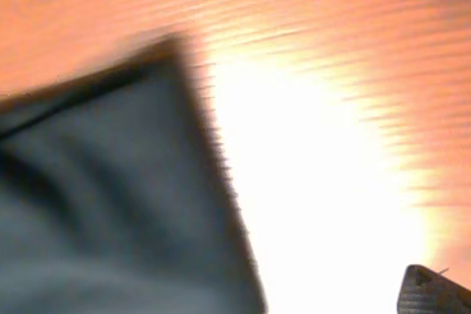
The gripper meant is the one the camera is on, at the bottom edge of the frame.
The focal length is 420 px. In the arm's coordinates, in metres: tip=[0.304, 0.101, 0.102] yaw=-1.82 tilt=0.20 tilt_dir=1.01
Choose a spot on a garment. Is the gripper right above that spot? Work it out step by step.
Garment: pixel (65, 195)
Spot straight below the gripper: (237, 139)
Gap right in the image: about -0.086 m
Gap up in the image: about -0.032 m
Image right, in the arm's axes = (cos(yaw), sin(yaw)) = (cos(-1.82), sin(-1.82)) = (-0.247, -0.969)
Image up, in the arm's axes = (-sin(yaw), cos(yaw)) = (0.969, -0.247)
Move = gap right * image right + gap up * image up = -0.086 * (-0.247, -0.969) + (-0.032) * (0.969, -0.247) = (-0.010, 0.091) m
New position = tip + move = (0.304, 0.101) + (-0.010, 0.091) = (0.294, 0.192) m
Distance to move = sqrt((-0.010)^2 + 0.091^2) = 0.092 m
Lined up (within 0.02 m)? 0.092 >= 0.02, so no
